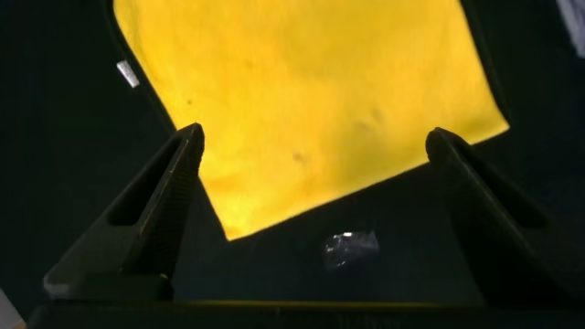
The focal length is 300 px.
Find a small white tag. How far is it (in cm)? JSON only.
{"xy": [122, 65], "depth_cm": 29.0}
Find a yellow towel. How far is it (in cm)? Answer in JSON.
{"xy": [317, 82], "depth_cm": 27.1}
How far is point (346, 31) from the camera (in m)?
0.260
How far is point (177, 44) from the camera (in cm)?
28.0
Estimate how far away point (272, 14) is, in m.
0.265
